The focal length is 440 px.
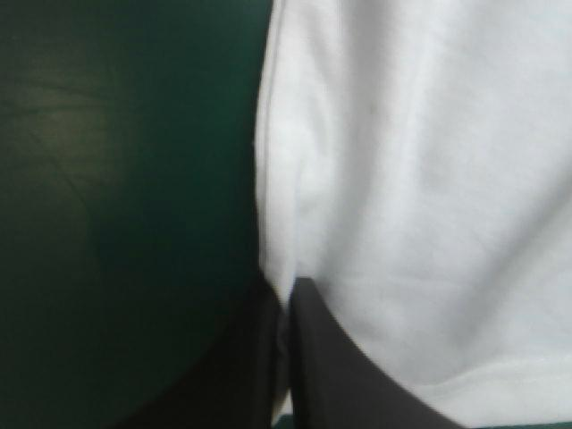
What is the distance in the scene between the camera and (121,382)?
0.396 feet

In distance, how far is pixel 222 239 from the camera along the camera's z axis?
0.345 ft

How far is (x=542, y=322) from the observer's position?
0.402 feet

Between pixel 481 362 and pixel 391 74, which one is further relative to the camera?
pixel 481 362

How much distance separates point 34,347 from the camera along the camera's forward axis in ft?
0.381

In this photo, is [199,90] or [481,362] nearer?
[199,90]

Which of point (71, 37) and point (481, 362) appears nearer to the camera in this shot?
point (71, 37)

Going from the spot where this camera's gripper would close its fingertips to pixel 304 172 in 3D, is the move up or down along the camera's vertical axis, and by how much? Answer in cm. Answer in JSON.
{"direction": "up", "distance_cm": 3.6}

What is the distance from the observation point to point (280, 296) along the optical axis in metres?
0.107

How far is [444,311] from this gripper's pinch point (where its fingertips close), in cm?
4.3

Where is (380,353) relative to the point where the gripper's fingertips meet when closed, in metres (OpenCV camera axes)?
(0.026, 0.013, 0.004)

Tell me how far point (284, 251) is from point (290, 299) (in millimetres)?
12

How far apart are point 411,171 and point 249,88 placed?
0.045 meters

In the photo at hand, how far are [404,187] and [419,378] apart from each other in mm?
58

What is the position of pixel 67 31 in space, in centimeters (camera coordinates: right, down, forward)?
(-4.2, -3.2, 8.7)

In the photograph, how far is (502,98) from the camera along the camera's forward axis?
107 millimetres

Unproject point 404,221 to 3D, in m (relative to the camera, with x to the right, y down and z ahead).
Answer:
(0.031, 0.007, 0.113)

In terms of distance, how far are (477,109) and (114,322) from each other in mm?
105

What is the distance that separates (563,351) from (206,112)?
0.118 meters

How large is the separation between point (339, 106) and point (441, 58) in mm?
26

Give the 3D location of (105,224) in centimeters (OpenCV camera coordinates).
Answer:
(-4.1, 0.8, 10.3)

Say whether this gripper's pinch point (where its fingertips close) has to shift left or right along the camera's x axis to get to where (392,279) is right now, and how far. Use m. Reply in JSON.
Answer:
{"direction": "right", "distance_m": 0.028}

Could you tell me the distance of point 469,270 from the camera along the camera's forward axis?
0.119 metres

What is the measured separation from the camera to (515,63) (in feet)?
0.341

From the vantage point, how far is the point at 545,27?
10.1 centimetres
